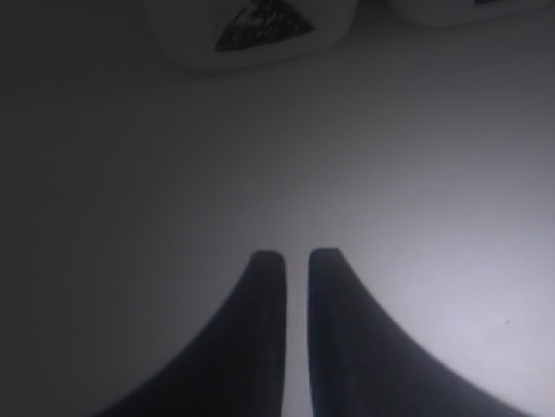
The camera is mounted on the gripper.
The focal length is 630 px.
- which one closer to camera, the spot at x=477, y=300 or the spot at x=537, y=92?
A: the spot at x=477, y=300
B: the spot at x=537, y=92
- A
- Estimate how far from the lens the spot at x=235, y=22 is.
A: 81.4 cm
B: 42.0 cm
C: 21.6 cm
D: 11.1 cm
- B
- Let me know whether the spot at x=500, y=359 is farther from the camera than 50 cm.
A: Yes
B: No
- B
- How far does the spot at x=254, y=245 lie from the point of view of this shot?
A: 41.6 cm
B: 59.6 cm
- A
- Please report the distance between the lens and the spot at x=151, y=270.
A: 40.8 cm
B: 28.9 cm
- A
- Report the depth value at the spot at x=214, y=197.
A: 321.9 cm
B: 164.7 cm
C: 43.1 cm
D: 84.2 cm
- C
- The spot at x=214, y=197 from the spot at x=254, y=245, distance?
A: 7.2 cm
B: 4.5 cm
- B
